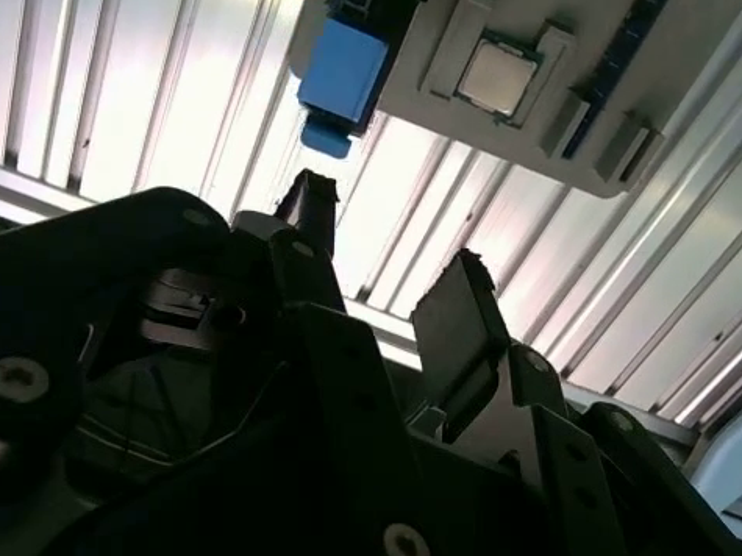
* **the small square silver CPU chip depth from viewpoint:** 13 inches
